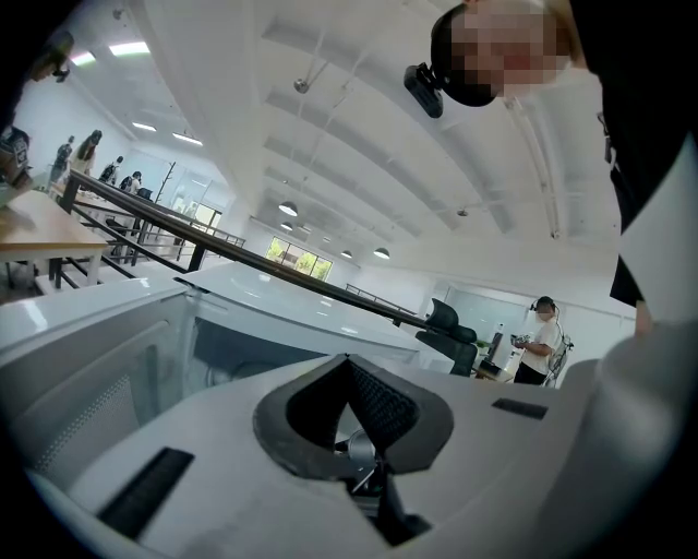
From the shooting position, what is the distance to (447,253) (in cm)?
414.8

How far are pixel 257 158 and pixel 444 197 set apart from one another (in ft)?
15.649

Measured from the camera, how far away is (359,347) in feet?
0.699

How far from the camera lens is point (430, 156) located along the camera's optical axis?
2.361 m

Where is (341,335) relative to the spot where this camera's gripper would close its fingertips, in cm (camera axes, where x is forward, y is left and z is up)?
(9.0, 1.4, -2.0)

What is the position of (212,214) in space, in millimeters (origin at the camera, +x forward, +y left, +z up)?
(3797, 3884, 1812)

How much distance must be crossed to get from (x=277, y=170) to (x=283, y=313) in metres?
5.485

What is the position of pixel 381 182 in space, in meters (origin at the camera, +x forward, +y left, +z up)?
(3.592, -0.816, 2.267)

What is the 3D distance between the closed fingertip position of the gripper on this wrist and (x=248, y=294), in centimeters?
15.3

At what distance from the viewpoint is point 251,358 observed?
335 millimetres

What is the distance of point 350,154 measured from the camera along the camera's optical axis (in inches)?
120.60

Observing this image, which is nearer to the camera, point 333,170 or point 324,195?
point 333,170

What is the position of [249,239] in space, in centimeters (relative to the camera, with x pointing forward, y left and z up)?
(481.9, 316.8, 122.3)

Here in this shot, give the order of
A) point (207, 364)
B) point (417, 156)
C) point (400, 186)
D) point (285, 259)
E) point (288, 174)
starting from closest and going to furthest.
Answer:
point (207, 364) < point (417, 156) < point (400, 186) < point (288, 174) < point (285, 259)

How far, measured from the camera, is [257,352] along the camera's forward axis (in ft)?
1.150

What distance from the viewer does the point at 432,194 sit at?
3.339 meters

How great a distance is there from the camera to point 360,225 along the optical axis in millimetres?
5402

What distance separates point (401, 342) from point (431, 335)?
753 millimetres

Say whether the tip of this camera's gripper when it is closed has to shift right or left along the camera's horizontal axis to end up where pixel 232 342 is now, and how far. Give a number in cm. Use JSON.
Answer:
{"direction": "left", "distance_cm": 26.4}

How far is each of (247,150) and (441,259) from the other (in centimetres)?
571.3

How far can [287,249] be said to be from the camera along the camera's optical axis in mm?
5333

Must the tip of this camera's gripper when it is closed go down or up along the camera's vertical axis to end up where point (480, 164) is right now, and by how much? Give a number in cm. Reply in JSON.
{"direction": "up", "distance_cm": 191.6}

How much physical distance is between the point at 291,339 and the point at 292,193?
226.30 inches

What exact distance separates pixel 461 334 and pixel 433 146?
2.844m

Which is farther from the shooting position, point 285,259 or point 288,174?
point 285,259

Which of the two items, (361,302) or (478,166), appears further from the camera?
(478,166)

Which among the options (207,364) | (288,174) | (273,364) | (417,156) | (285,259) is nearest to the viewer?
(207,364)
